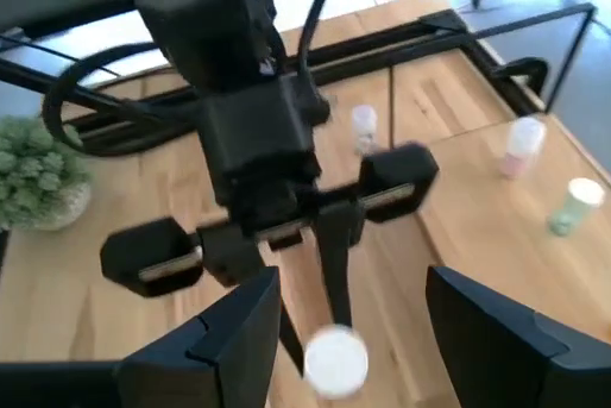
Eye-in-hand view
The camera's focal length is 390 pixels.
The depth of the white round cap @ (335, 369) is 15 centimeters.
